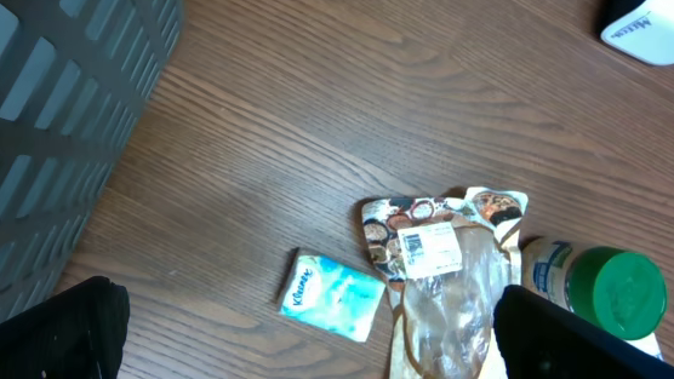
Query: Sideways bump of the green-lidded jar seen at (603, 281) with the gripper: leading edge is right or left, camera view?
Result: right
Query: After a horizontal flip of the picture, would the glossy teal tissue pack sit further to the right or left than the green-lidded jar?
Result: right
